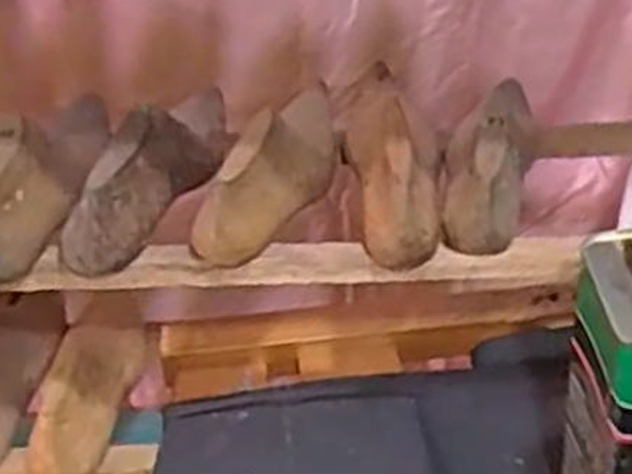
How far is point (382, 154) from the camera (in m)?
0.736
